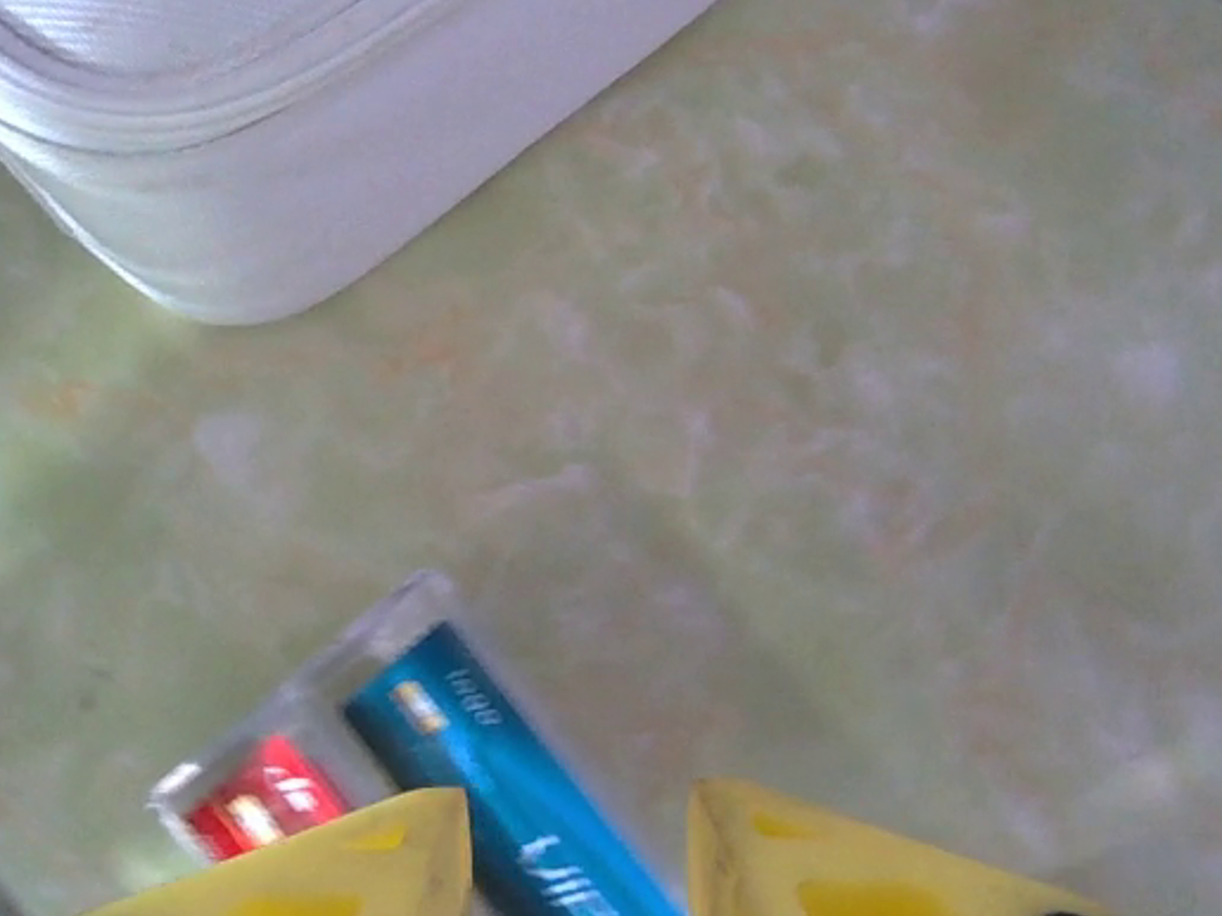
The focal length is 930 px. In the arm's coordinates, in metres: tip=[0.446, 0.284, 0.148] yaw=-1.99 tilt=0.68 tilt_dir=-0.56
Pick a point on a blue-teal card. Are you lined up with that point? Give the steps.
Blue-teal card: at (508, 848)
Spot straight below the gripper: (532, 768)
Error right in the picture ~ -0.004 m
Error up in the picture ~ -0.014 m
Picture right, in the arm's axes = (cos(yaw), sin(yaw)) = (cos(-1.99), sin(-1.99)) = (-0.407, -0.913)
Picture up, in the arm's axes = (-sin(yaw), cos(yaw)) = (0.913, -0.407)
Move = error right * picture right + error up * picture up = -0.004 * (-0.407, -0.913) + (-0.014) * (0.913, -0.407) = (-0.011, 0.009) m
Target = tip + move = (0.446, 0.284) + (-0.011, 0.009) = (0.435, 0.293) m
Distance to move = sqrt((-0.011)**2 + 0.009**2) = 0.014 m
Lined up (within 0.02 m)? 0.014 < 0.02, so yes
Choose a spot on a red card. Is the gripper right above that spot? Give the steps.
Red card: at (259, 810)
Spot straight below the gripper: (532, 768)
Error right in the picture ~ -0.053 m
Error up in the picture ~ -0.007 m
Picture right, in the arm's axes = (cos(yaw), sin(yaw)) = (cos(-1.99), sin(-1.99)) = (-0.407, -0.913)
Picture up, in the arm's axes = (-sin(yaw), cos(yaw)) = (0.913, -0.407)
Move = error right * picture right + error up * picture up = -0.053 * (-0.407, -0.913) + (-0.007) * (0.913, -0.407) = (0.015, 0.051) m
Target = tip + move = (0.446, 0.284) + (0.015, 0.051) = (0.461, 0.335) m
Distance to move = sqrt(0.015**2 + 0.051**2) = 0.053 m
Lined up (within 0.02 m)? 0.053 >= 0.02, so no
